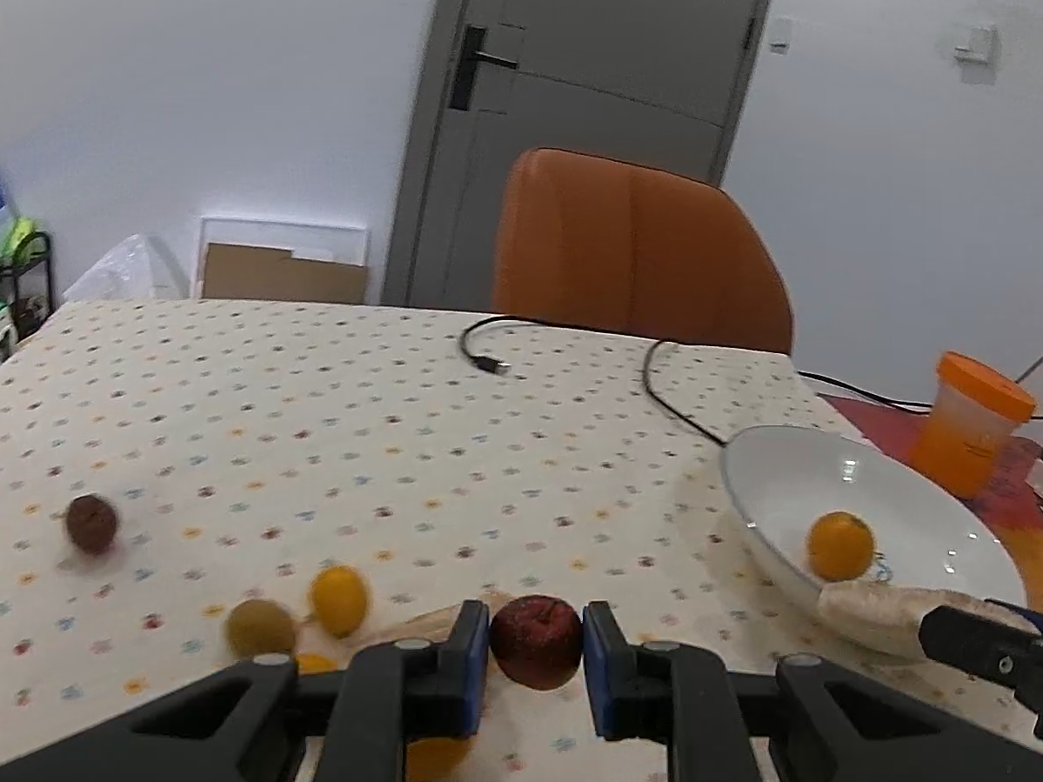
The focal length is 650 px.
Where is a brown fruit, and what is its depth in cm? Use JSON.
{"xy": [534, 634], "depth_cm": 13.6}
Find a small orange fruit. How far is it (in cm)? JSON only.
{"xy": [839, 540], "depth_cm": 31.5}
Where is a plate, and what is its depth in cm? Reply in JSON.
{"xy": [785, 477], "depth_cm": 39.0}
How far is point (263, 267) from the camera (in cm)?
151.8
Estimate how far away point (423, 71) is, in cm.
140.6
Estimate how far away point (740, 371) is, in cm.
59.5
